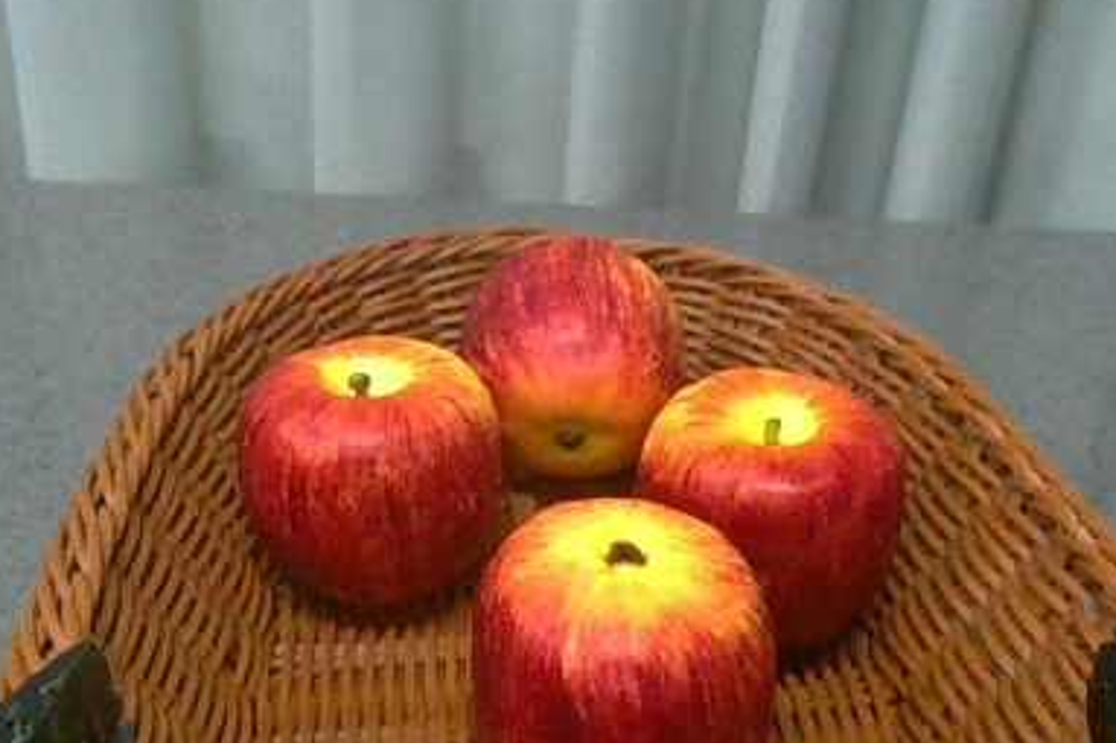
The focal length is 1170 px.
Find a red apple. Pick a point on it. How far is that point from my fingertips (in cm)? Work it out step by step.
Where the fingertips would meet: at (579, 662), depth ≈ 10.2 cm
Red apple: at (785, 458), depth ≈ 28.2 cm
Ahead = object depth - fingertip depth = 28.2 - 10.2 = 18.0 cm
Right of the fingertips ≈ 6.6 cm
Down from the fingertips ≈ -1.1 cm
Total distance = sqrt(ahead^2 + right^2 + down^2) = sqrt(18.0^2 + 6.6^2 + (-1.1)^2) = 19.2 cm
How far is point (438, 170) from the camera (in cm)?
66.9
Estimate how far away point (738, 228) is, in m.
0.627
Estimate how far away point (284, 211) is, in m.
0.627
